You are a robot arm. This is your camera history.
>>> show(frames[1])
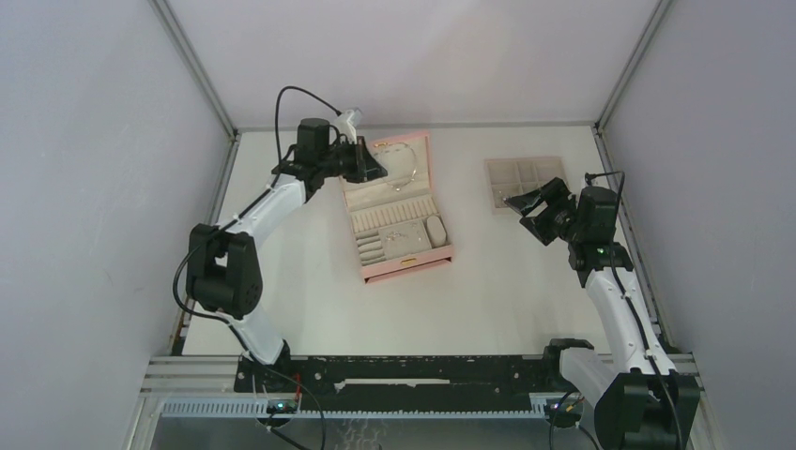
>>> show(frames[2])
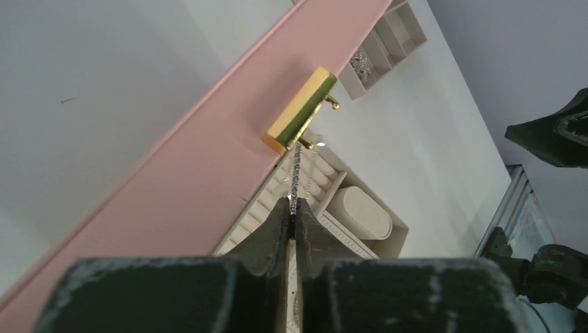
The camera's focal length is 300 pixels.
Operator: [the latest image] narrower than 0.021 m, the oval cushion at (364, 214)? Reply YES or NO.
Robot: NO
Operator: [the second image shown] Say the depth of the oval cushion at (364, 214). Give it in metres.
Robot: Roughly 0.31 m
